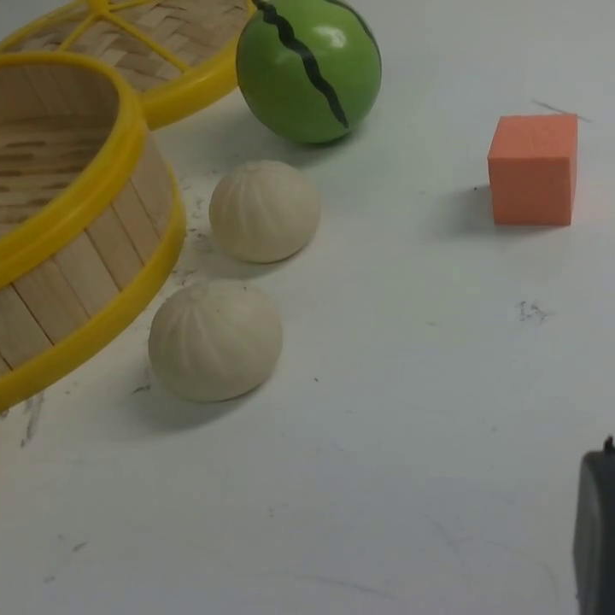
Would you say the orange cube @ x=531, y=152 or the green striped watermelon ball @ x=307, y=48 is farther from the camera? -> green striped watermelon ball
need width of the orange cube @ x=531, y=152
In cm, please. Just the number. -> 3.6
